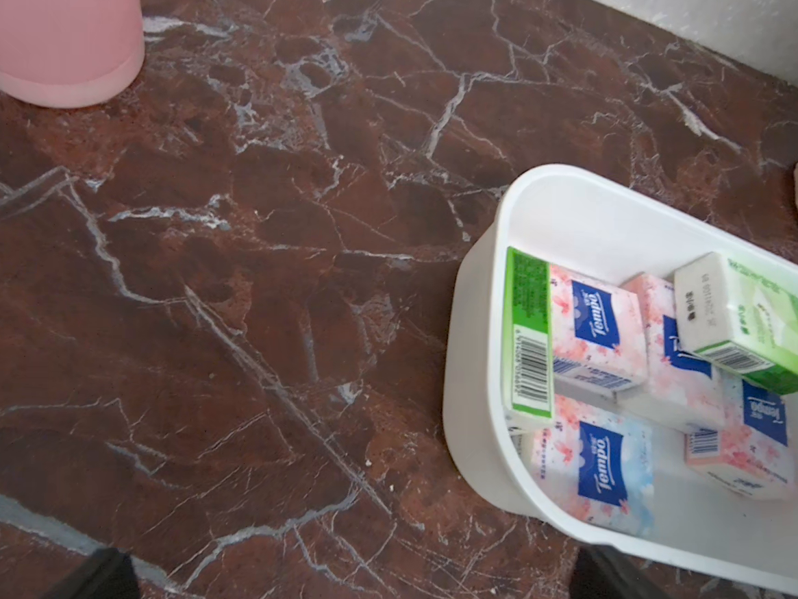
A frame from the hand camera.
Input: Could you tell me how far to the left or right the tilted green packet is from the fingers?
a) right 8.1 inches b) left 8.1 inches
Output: a)
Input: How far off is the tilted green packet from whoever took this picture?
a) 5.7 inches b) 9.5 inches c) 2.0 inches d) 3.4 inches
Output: b)
